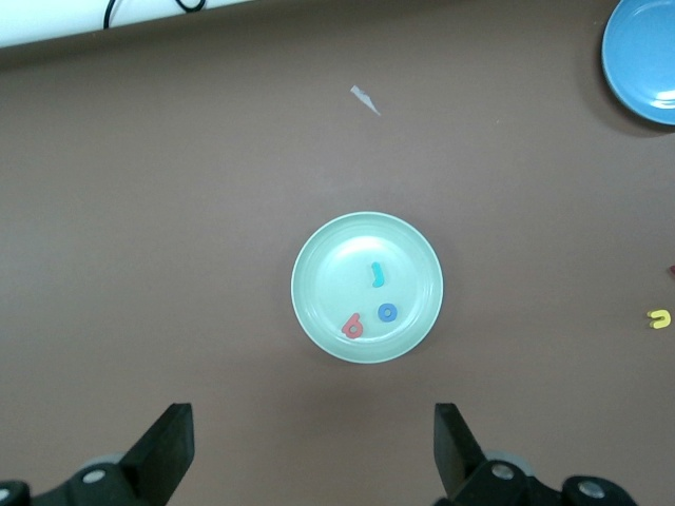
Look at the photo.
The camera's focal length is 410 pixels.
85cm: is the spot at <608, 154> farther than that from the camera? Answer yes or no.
no

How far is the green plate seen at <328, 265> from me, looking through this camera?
21.8in

